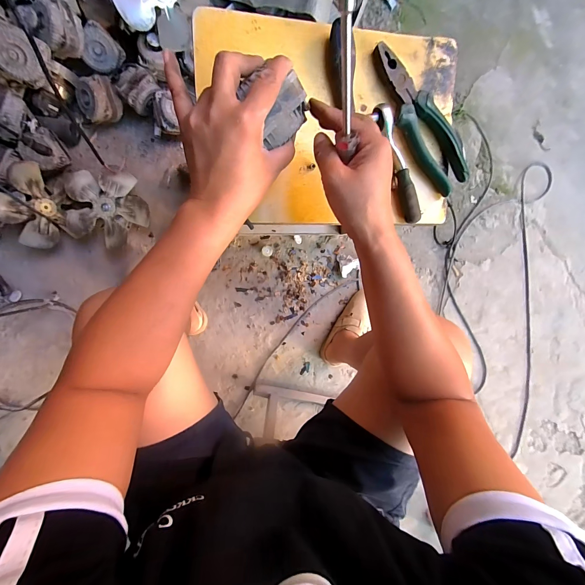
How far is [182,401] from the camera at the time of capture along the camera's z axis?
378 mm

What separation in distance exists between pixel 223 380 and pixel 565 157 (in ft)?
4.19

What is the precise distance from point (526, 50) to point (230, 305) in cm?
119.4

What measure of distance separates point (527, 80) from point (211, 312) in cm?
119.5

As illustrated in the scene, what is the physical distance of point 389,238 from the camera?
0.27 metres

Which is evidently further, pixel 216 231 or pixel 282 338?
pixel 282 338

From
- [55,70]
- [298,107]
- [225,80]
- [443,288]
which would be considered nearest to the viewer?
[225,80]

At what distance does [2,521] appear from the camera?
0.465ft

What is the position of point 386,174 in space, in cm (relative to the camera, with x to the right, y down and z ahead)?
(8.8, -11.0, 26.3)

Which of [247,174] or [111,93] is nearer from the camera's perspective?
[247,174]

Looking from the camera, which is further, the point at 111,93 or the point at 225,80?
the point at 111,93

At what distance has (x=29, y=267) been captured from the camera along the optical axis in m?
0.70

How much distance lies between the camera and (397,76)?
34.6 centimetres

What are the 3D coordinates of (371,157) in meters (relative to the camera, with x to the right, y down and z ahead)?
(0.071, -0.120, 0.251)

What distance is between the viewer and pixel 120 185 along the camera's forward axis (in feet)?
2.15

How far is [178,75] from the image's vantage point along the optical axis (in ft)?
0.80

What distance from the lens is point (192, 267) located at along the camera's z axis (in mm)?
255

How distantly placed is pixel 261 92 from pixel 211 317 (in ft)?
2.06

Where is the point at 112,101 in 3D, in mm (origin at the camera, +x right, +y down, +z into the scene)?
(-408, -435, 638)

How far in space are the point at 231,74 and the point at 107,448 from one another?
0.31m

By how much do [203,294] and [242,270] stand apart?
4.88 inches

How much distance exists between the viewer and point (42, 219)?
0.64 meters

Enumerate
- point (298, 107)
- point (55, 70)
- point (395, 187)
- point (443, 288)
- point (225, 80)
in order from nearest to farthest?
point (225, 80) < point (298, 107) < point (395, 187) < point (55, 70) < point (443, 288)
